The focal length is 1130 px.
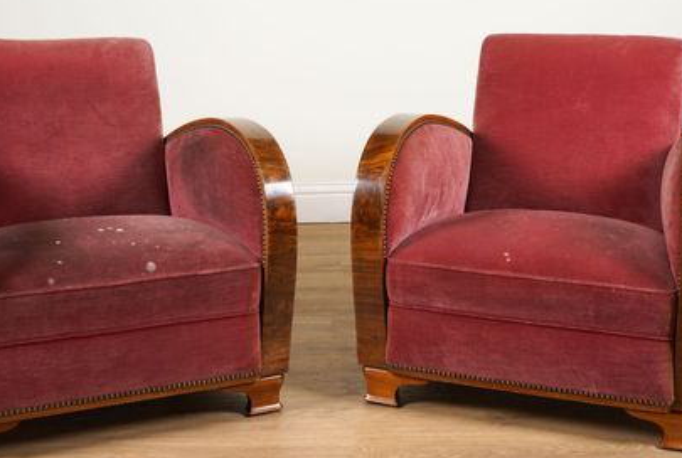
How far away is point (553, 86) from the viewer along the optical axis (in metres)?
2.84

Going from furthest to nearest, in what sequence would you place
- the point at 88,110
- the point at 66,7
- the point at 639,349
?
the point at 66,7 > the point at 88,110 > the point at 639,349

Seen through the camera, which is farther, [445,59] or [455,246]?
[445,59]

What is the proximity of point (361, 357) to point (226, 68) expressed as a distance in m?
2.18

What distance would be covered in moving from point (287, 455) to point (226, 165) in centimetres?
66

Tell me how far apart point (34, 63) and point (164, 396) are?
35.2 inches

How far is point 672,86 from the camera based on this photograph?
2.74m

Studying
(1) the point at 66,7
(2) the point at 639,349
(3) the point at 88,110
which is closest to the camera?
(2) the point at 639,349

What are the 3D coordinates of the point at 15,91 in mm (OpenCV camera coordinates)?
(-770, -325, 2652)

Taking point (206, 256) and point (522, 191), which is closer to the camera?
point (206, 256)

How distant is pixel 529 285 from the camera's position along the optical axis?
7.59 ft

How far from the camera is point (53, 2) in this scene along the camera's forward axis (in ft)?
14.1

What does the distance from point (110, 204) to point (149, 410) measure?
525 mm

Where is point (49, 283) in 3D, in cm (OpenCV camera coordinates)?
(-57, 11, 218)

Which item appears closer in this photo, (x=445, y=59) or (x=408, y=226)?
(x=408, y=226)

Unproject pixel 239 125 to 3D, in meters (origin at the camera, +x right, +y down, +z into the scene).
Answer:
(-0.23, -0.23, 2.54)

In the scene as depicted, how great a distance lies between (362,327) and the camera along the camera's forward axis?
2501 mm

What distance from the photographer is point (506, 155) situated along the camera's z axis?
2846mm

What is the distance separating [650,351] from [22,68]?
61.6 inches

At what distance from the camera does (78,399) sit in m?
2.26

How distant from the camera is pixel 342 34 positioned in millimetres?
4450

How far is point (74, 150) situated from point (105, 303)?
0.60m

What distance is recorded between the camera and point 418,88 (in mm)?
4497
